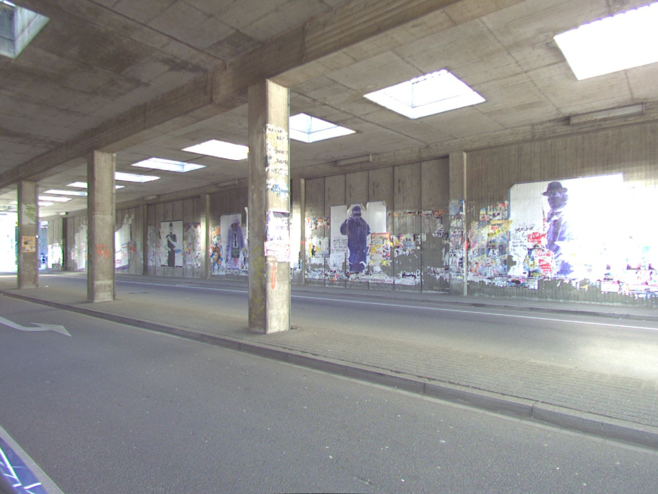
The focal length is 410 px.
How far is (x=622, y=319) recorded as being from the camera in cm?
904

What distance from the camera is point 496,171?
12.5 meters

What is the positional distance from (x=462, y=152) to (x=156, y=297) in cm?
1112

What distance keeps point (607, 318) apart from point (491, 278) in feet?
11.8

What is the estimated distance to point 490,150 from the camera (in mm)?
12586

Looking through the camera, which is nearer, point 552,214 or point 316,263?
point 552,214

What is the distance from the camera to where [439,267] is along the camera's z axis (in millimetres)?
13658

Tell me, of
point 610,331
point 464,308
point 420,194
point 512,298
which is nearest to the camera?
point 610,331

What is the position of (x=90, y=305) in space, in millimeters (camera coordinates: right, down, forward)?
(-6349, 1500, 10860)

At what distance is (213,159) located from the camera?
15230mm

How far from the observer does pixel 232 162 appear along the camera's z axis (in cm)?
1584

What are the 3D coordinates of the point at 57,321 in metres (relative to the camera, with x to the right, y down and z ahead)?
(-5.95, 1.59, 8.93)

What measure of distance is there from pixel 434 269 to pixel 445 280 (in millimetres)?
495

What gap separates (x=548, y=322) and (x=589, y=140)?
18.0 ft

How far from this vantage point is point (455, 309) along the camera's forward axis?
10.6m

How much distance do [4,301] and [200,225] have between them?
397 inches

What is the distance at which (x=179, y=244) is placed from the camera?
79.0 feet

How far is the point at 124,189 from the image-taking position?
22.3m

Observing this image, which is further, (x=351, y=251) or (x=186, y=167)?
(x=186, y=167)

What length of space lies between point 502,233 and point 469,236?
1.02m

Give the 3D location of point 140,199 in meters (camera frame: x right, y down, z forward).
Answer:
(-12.31, -3.00, 26.67)

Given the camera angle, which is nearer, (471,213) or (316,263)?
(471,213)

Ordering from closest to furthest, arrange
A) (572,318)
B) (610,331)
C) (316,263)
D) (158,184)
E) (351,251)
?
(610,331) < (572,318) < (351,251) < (316,263) < (158,184)
